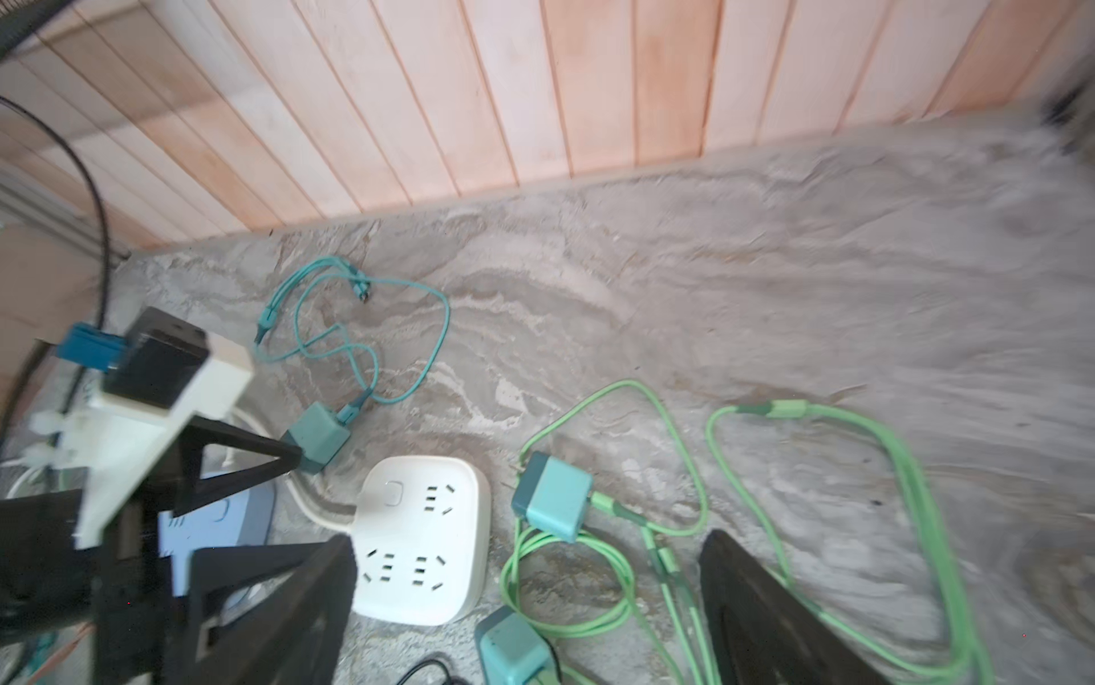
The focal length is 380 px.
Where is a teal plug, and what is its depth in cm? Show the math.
Pixel: (317, 431)
Opposite edges: (296, 421), (332, 457)
Span in the image = sqrt((332 - 296)^2 + (457 - 421)^2) = 51 px
Real span ≈ 4.4 cm
Depth = focal length * real span / span in the image = 380 * 4.4 / 51 = 32.8 cm
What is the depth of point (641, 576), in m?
0.245
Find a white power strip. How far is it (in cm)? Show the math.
Pixel: (420, 531)
Opposite edges: (350, 534), (487, 545)
Span in the image = sqrt((487 - 350)^2 + (545 - 534)^2) = 137 px
Real span ≈ 10.1 cm
Depth = focal length * real span / span in the image = 380 * 10.1 / 137 = 28.0 cm
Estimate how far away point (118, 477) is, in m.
0.172
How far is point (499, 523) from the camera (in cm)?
28.3
